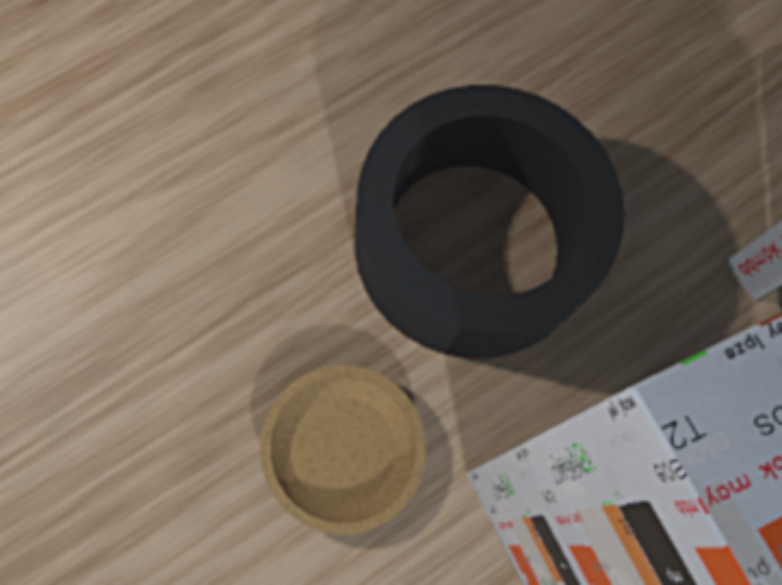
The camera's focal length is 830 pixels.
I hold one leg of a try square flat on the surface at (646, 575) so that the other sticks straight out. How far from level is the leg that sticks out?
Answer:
0 deg
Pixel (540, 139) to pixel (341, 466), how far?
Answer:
6.2 inches
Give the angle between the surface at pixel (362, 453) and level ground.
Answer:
0 deg
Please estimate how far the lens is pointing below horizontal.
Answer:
73 deg
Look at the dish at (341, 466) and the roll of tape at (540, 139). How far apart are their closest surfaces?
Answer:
0.9 inches
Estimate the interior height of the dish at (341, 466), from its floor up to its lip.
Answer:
0.3 inches
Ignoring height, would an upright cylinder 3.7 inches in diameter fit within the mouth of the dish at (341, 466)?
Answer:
no
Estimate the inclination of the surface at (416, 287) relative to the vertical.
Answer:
89 deg
